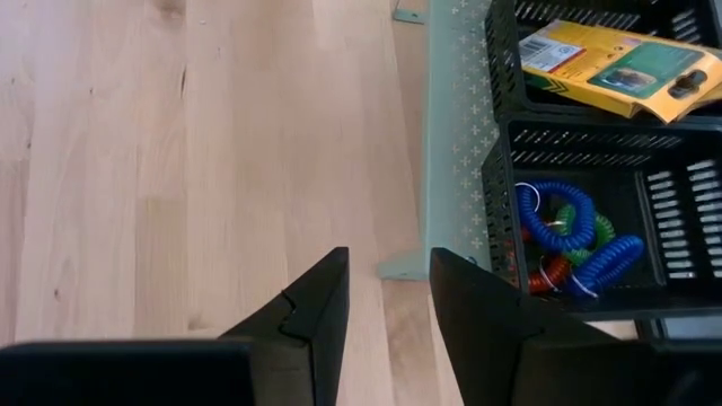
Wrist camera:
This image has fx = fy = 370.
**Question:** What translation of the gripper, in its own frame, lands the fingertips on the yellow card box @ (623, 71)?
a: 0.15 m right; 0.05 m up; 0.14 m forward b: 0.15 m left; 0.05 m down; 0.14 m forward c: 0.15 m left; 0.05 m up; 0.14 m forward d: 0.15 m right; 0.05 m down; 0.14 m forward
**Answer:** a: 0.15 m right; 0.05 m up; 0.14 m forward

**Question:** How distant is the black basket @ (648, 170) from the gripper fingertips?
a: 0.55 m b: 0.26 m c: 0.05 m d: 0.12 m
**Answer:** b: 0.26 m

